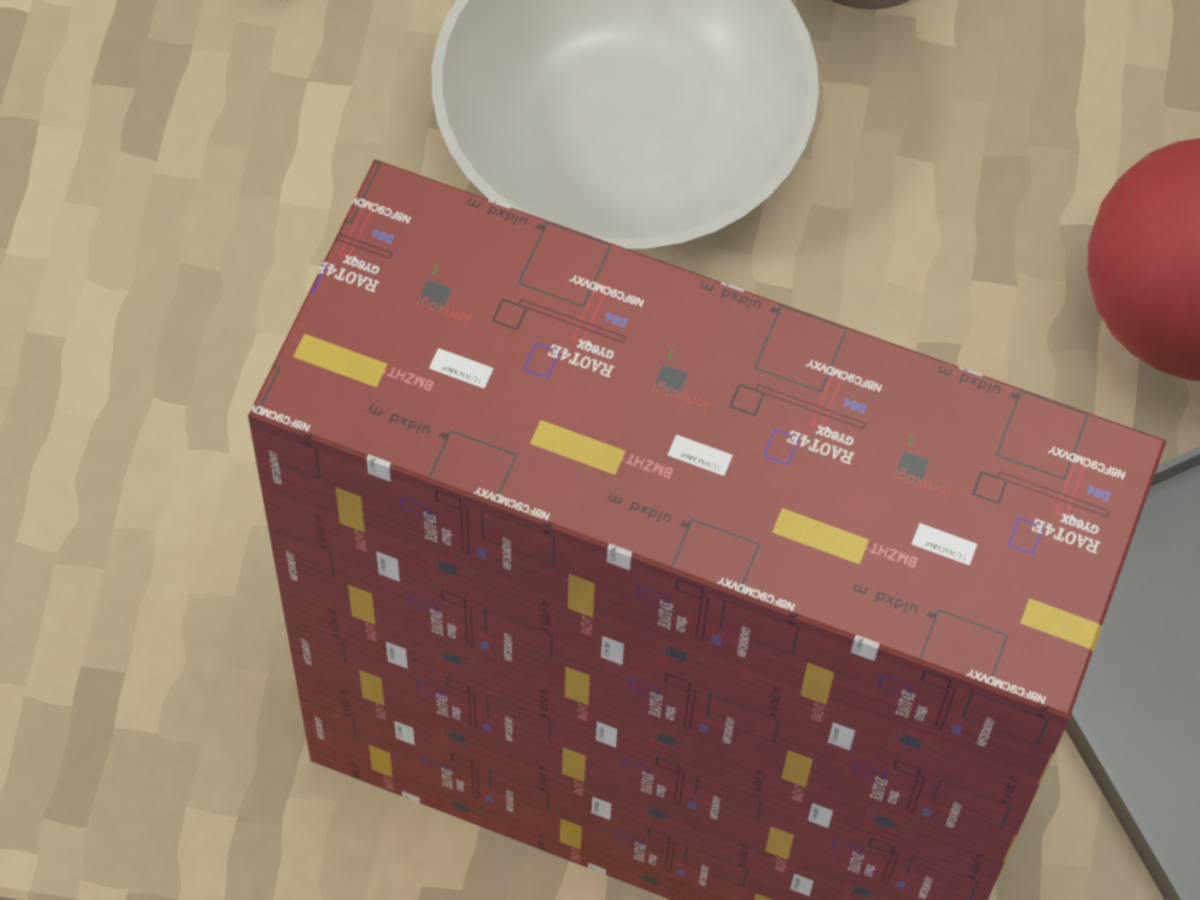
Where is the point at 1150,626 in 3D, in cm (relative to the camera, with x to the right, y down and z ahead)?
(14.7, 4.7, 83.7)

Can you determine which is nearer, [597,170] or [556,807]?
[556,807]

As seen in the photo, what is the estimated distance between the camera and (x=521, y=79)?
2.960ft

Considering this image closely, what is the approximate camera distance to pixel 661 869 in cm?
78.5

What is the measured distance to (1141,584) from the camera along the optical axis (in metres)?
0.842

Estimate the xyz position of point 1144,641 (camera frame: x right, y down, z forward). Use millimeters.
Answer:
(145, 51, 835)

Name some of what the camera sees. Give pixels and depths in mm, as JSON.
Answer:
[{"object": "bowl", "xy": [626, 109], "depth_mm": 900}]

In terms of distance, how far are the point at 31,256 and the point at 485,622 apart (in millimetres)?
257

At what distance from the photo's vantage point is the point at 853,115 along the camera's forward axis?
906mm

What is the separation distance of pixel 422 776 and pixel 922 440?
21.3 centimetres

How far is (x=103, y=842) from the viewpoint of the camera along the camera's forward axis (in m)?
0.808

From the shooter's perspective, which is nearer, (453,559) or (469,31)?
(453,559)

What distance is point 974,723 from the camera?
0.627m

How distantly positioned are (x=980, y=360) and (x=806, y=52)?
100mm

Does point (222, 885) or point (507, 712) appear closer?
point (507, 712)

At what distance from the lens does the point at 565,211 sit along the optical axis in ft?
2.891

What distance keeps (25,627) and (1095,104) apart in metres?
0.340

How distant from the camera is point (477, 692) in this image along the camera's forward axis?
2.370ft
